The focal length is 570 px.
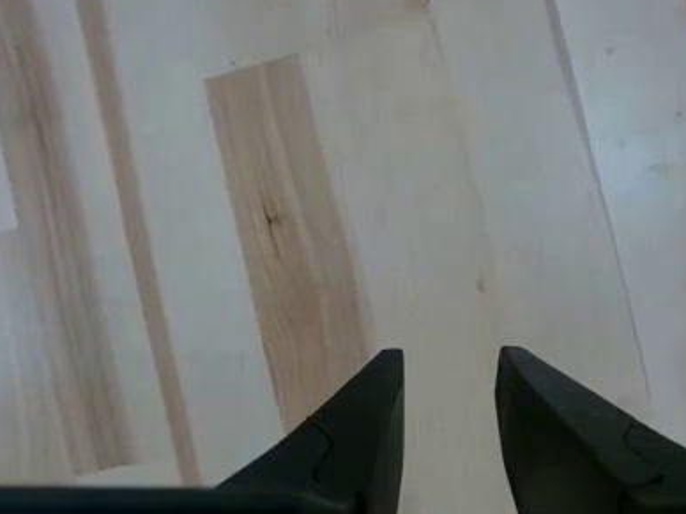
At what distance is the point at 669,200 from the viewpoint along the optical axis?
19.4cm

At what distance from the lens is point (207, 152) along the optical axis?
22.8 cm

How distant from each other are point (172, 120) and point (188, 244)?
0.158 ft

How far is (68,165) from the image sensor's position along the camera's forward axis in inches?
9.39

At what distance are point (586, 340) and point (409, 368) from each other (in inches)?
2.54

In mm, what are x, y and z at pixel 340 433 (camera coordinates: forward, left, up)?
(71, 0, -22)

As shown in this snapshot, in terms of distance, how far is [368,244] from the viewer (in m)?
0.21

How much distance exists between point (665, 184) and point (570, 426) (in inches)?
6.27

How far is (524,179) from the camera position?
0.20m

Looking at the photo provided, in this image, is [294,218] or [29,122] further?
[29,122]

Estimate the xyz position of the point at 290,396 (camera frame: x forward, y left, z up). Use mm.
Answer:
(219, 19, -53)

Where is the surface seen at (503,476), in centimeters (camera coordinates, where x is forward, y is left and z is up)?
(20.2, -5.8, -8.0)

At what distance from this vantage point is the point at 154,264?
230 mm

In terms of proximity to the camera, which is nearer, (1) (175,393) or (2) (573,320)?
(2) (573,320)

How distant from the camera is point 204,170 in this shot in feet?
0.75

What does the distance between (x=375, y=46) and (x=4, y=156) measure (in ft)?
0.51

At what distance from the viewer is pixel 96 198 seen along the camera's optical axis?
0.24 m

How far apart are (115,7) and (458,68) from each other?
0.14m

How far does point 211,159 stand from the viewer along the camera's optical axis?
22.7 cm

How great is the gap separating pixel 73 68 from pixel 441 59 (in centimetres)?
14.5

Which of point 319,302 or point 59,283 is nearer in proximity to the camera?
point 319,302
